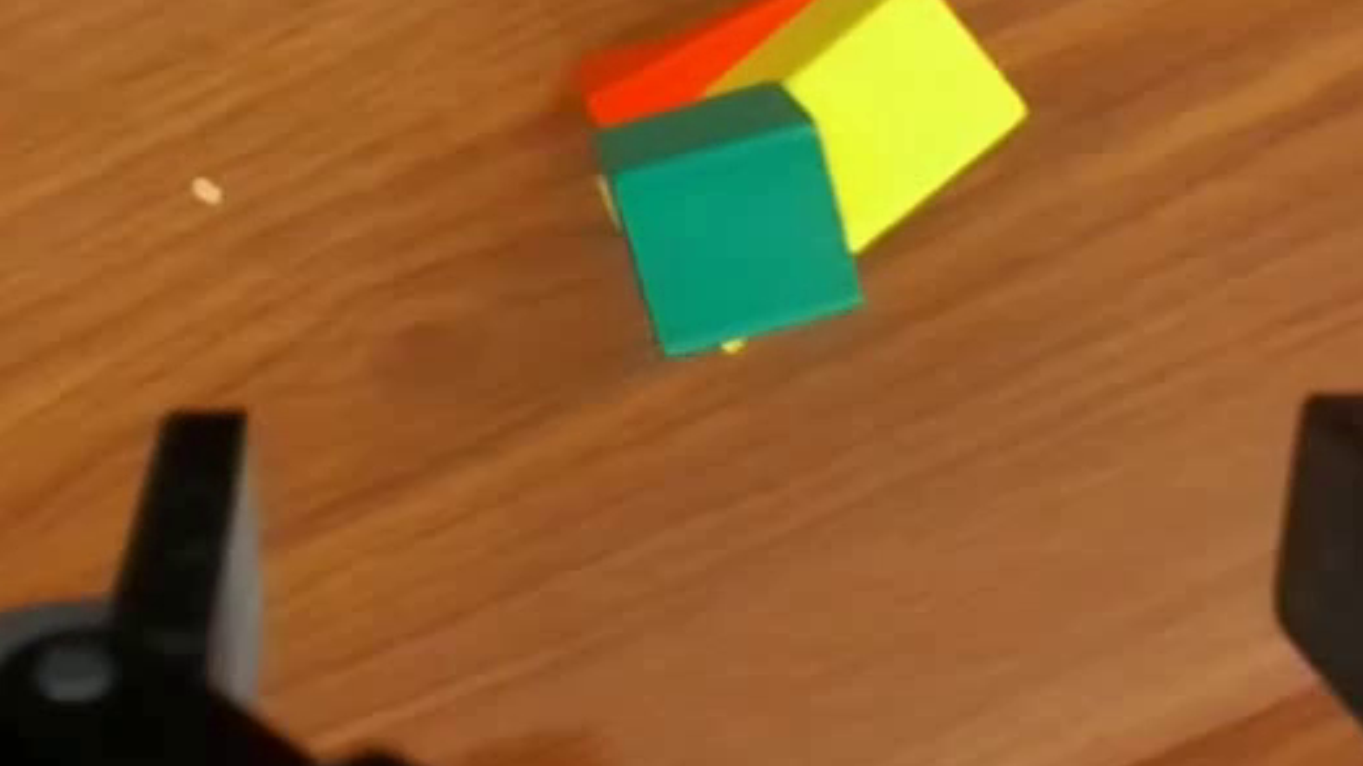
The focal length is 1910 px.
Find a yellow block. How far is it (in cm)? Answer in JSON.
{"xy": [879, 58], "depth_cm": 28.6}
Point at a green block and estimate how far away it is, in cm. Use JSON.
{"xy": [717, 170], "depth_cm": 25.8}
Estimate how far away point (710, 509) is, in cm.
37.8
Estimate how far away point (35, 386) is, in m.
0.367
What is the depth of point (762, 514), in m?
0.379
